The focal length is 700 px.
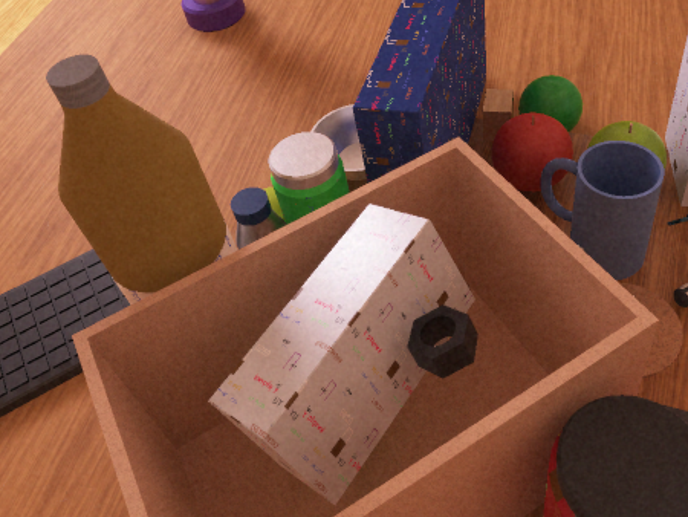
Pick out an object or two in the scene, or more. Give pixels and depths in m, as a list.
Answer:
- mug (609,216): 0.557 m
- box (344,351): 0.432 m
- bottle (133,184): 0.431 m

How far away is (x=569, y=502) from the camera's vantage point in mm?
381

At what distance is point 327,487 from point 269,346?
94mm

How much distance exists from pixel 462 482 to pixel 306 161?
0.272 metres

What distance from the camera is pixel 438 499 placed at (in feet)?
1.315

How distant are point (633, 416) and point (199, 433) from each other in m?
0.346

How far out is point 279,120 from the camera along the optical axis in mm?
837

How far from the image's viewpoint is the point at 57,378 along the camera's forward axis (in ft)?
2.114

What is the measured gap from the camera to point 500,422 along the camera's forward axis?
37.9 centimetres

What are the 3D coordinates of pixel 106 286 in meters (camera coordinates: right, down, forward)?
(-0.227, 0.026, 0.694)

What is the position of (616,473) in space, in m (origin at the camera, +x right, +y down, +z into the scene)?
(0.146, 0.114, 0.378)

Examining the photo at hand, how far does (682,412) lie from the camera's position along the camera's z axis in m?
0.536

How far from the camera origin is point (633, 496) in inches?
14.56

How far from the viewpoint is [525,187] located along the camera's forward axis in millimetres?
671
